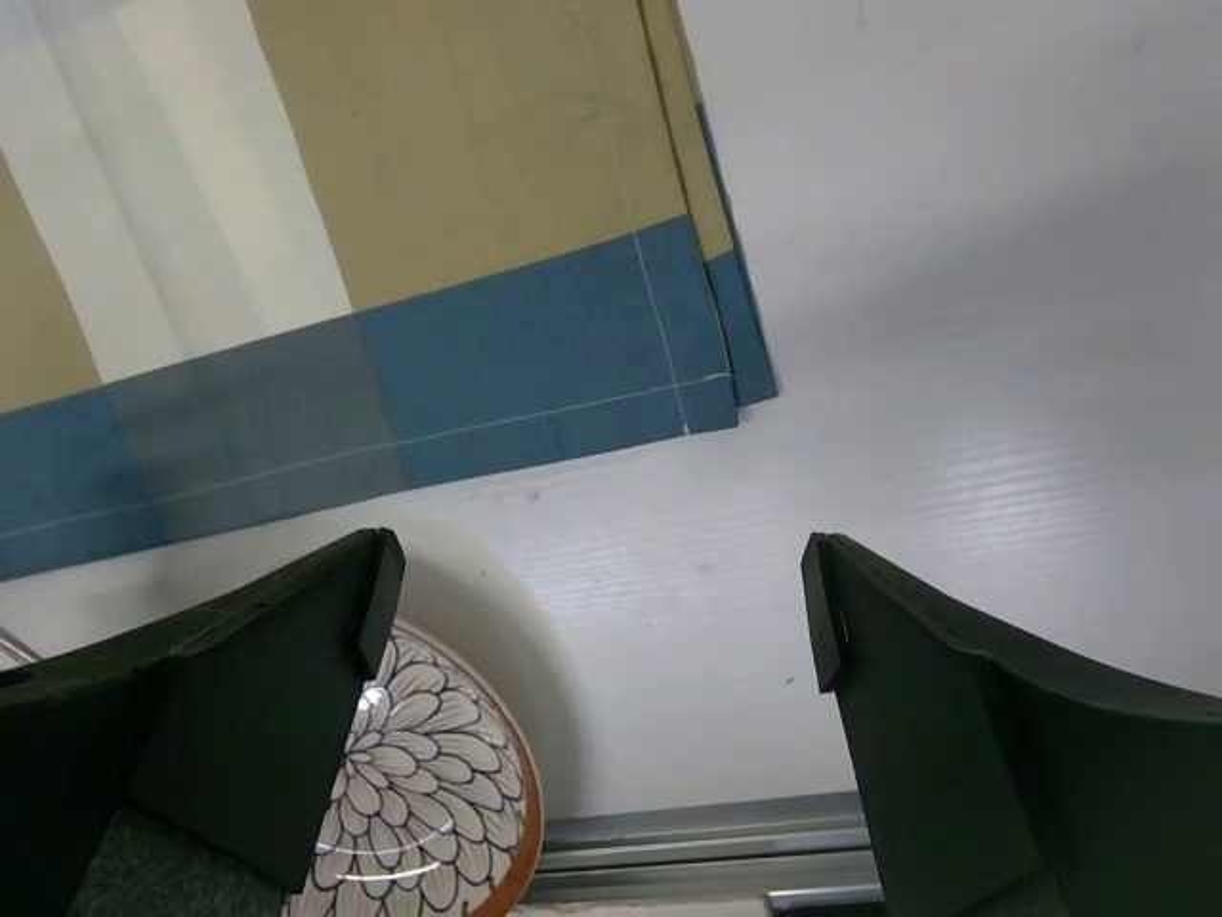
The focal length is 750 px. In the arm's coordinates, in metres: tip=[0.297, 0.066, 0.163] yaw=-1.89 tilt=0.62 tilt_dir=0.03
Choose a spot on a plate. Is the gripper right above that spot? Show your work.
Plate: pixel (434, 816)
Where the gripper would land: (706, 395)
Offset right in the picture ≈ -0.129 m
Offset up in the picture ≈ -0.222 m
Picture right, in the arm's axes = (cos(yaw), sin(yaw)) = (cos(-1.89), sin(-1.89)) = (-0.314, -0.949)
Picture up, in the arm's axes = (-sin(yaw), cos(yaw)) = (0.949, -0.314)
Move = offset right × picture right + offset up × picture up = -0.129 × (-0.314, -0.949) + (-0.222) × (0.949, -0.314) = (-0.170, 0.192) m
Target = tip + move = (0.297, 0.066) + (-0.170, 0.192) = (0.127, 0.258) m
Distance to move = √((-0.170)² + 0.192²) = 0.256 m
Lined up (within 0.02 m)? 0.256 ≥ 0.02, so no
